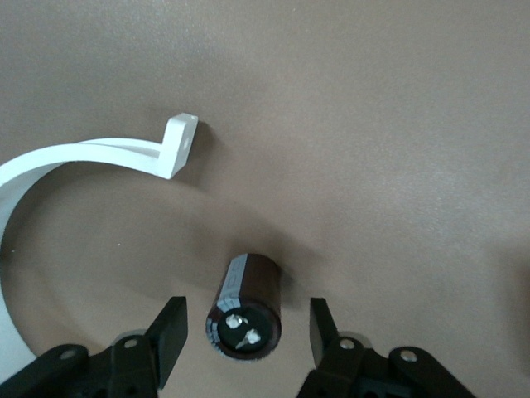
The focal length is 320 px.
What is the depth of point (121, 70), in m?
0.14
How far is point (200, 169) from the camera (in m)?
0.15
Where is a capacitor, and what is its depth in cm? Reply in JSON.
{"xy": [243, 323], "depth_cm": 12.0}
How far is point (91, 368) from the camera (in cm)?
10.7
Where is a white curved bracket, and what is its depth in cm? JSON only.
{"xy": [162, 159], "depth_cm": 12.6}
